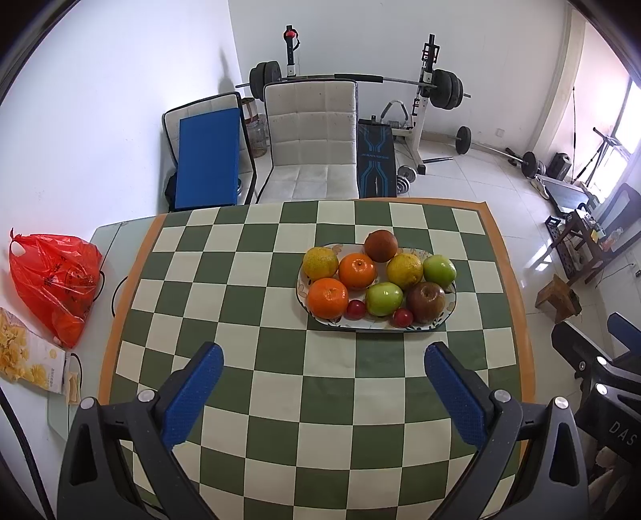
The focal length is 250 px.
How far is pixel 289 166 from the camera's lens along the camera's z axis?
3.532 ft

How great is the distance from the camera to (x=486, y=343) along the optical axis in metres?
0.352

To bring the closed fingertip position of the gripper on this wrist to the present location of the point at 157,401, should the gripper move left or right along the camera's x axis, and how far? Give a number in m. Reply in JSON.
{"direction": "left", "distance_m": 0.055}

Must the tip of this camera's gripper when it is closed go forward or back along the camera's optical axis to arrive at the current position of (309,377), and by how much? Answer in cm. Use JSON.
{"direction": "forward", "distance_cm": 21.6}

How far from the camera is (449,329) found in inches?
14.66

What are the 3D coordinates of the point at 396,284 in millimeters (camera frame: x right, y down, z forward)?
(117, 21, 378)

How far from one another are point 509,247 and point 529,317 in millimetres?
500

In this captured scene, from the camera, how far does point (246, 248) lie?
473 millimetres

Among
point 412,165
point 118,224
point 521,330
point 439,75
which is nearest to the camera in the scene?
point 521,330

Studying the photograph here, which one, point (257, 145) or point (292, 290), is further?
point (257, 145)

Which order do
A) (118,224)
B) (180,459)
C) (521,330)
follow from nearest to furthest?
(180,459)
(521,330)
(118,224)

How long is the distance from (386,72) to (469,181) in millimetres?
1113

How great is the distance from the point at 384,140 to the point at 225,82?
4.153ft

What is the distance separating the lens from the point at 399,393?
0.326m

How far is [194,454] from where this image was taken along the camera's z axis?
0.274 m

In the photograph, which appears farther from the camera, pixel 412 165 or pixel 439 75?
pixel 412 165

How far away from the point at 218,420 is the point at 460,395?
370 millimetres

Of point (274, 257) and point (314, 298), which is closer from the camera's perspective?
point (314, 298)

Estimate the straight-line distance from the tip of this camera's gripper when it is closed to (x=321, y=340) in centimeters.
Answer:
25.6

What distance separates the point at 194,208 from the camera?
90.8cm

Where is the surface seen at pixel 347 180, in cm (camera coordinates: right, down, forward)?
(10.8, -39.2, 100.2)

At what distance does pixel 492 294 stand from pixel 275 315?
1.356ft

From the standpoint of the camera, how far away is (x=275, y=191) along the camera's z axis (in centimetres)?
98.4

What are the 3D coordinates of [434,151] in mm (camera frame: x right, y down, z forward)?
(1002, -1080, 1857)

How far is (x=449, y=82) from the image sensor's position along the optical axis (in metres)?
1.116

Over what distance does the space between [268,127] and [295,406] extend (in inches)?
40.96

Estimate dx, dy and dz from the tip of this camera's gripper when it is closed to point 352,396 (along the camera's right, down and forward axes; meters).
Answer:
(0.044, 0.150, 0.199)
